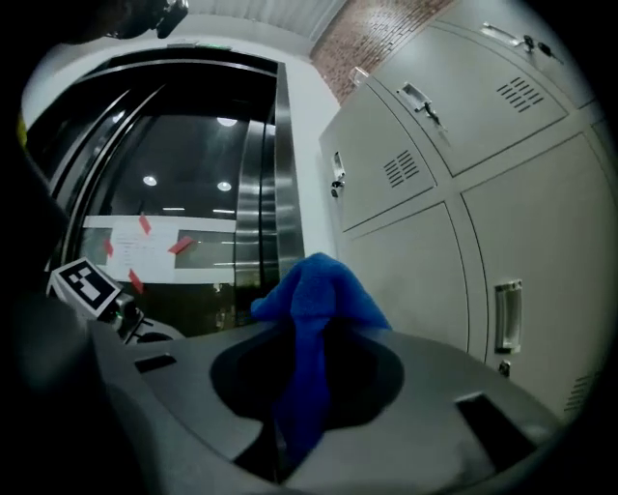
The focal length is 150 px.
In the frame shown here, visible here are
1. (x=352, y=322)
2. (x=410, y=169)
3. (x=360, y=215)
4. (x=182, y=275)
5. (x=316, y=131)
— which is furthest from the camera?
(x=316, y=131)

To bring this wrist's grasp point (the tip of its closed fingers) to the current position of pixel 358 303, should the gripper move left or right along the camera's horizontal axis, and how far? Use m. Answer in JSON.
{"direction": "right", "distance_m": 0.037}

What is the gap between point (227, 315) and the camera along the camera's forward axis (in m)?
0.434

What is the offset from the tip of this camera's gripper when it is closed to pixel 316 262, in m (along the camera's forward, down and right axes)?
(-0.016, -0.043, 0.011)

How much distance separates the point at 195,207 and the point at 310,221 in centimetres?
44.9

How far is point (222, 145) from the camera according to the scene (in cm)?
58.1

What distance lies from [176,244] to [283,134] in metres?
0.566

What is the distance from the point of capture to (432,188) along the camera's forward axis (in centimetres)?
20.5

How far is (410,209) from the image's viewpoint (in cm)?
24.3

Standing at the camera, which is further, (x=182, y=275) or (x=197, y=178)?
(x=197, y=178)

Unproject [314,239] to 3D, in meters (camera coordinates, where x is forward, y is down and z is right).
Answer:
(0.441, -0.020, 0.013)

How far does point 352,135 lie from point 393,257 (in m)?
0.378

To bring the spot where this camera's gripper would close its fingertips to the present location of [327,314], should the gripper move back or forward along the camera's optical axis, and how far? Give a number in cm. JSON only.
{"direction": "back", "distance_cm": 2.3}

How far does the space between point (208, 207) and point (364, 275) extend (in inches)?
23.39

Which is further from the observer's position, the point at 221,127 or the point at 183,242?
the point at 221,127

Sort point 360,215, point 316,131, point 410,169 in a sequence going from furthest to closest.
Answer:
1. point 316,131
2. point 360,215
3. point 410,169

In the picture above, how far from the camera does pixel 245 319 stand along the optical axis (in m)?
0.453

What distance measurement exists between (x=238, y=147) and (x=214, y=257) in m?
0.566

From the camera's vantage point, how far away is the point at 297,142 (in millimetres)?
515

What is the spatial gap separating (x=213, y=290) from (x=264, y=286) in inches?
6.97

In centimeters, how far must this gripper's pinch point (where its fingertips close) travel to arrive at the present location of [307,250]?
31.1

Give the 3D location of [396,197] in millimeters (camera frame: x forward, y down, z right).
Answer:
(270, -100, 179)

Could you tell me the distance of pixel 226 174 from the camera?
0.558 meters

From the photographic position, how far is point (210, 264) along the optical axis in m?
0.451

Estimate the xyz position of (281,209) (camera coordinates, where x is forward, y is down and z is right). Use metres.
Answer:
(0.391, -0.101, -0.079)

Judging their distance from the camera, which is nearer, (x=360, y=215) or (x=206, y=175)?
(x=360, y=215)

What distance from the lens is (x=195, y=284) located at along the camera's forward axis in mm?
412
